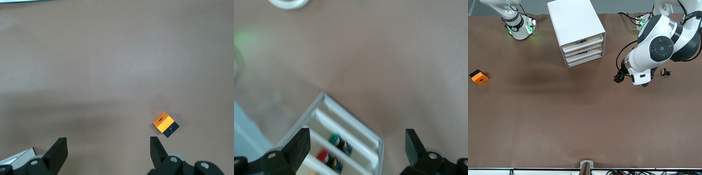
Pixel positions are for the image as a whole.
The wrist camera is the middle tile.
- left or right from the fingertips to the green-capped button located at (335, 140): left
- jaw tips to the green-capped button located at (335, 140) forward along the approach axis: 31 centimeters
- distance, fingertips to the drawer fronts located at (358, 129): 42 centimeters
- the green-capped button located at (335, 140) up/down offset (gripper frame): down by 16 centimeters
